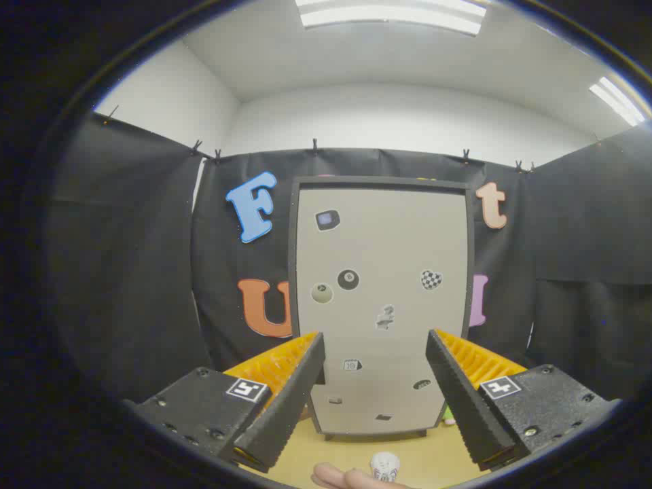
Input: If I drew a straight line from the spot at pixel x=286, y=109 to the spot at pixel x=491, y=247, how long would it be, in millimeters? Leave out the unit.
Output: 1508
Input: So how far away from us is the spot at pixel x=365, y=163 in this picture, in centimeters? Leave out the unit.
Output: 90.2
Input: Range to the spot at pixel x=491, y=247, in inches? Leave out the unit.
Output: 32.6
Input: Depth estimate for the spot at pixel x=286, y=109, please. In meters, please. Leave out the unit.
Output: 1.179
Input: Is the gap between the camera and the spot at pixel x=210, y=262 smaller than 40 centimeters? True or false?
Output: False.
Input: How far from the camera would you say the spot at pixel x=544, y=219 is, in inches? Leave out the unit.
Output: 28.5
